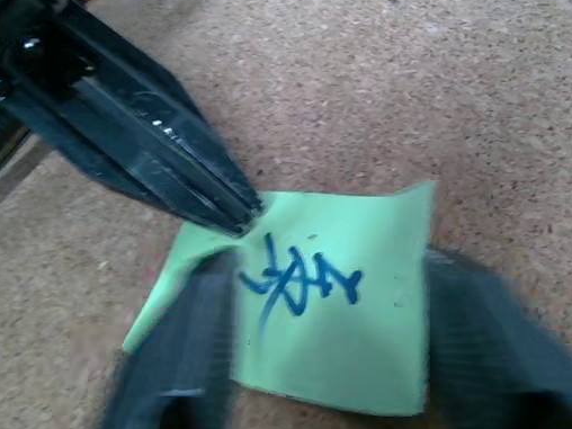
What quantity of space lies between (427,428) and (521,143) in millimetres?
75

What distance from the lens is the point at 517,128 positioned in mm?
118

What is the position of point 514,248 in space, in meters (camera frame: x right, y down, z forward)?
(0.053, 0.008, 0.102)

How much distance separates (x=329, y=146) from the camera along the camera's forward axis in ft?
0.428

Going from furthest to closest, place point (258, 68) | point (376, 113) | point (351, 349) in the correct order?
point (258, 68) > point (376, 113) > point (351, 349)

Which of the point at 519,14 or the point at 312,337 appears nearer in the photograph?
the point at 312,337

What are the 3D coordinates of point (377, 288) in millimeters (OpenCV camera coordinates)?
(23, 18, 108)

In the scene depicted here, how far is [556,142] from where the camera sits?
0.113 metres

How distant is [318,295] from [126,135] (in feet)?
0.211

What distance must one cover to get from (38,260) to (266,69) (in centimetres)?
9.7

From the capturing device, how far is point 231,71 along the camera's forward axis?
0.158 meters

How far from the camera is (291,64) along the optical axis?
0.152 m

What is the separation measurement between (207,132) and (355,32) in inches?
2.74

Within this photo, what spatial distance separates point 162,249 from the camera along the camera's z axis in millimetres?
126

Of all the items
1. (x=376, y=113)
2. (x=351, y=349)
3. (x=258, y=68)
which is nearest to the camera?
(x=351, y=349)

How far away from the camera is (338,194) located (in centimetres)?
12.2

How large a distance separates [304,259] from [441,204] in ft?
0.125

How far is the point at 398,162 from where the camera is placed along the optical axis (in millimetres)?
122

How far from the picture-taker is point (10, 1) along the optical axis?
0.347ft

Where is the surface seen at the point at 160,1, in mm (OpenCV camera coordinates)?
(-53, -90, 190)

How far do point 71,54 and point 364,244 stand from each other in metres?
0.094

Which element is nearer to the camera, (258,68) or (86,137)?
(86,137)

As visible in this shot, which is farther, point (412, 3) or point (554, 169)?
point (412, 3)
